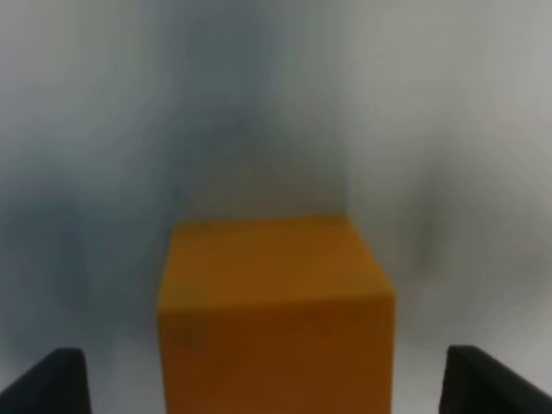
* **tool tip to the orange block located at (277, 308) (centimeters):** 3.3
